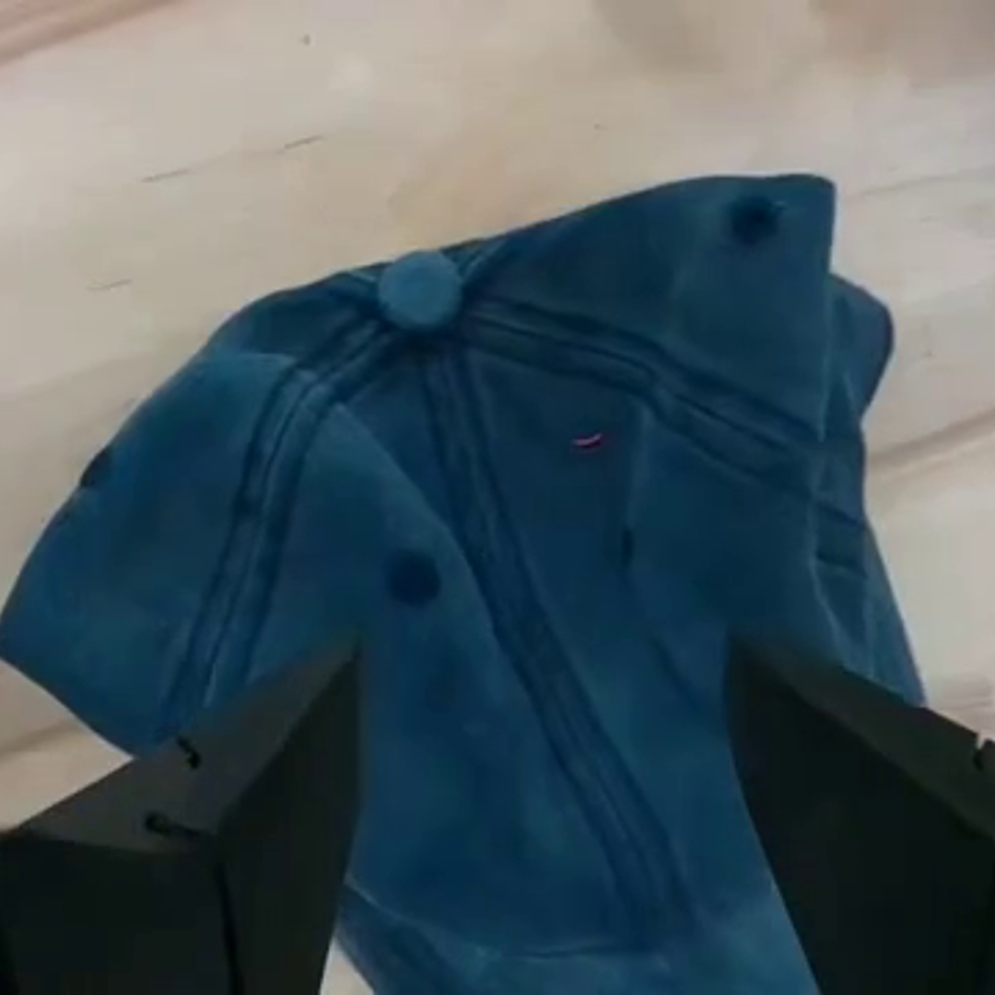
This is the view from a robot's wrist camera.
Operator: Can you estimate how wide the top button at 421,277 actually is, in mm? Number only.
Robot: 18
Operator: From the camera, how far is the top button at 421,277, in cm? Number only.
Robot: 19.1
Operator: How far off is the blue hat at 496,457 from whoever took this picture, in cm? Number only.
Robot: 19.2
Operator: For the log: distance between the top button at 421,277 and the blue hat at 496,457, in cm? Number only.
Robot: 4.1
